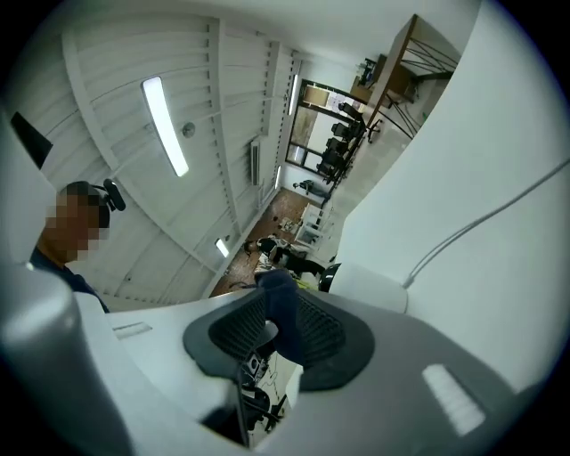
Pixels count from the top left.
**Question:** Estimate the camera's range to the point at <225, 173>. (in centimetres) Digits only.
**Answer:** 280.4

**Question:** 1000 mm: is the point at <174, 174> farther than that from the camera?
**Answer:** Yes.

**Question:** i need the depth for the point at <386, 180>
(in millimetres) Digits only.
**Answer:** 307

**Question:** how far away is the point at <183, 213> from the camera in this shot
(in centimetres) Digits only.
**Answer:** 227.5

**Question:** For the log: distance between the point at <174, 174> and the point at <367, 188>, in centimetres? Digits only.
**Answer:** 333.6

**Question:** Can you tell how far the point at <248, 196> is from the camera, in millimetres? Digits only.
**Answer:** 4508

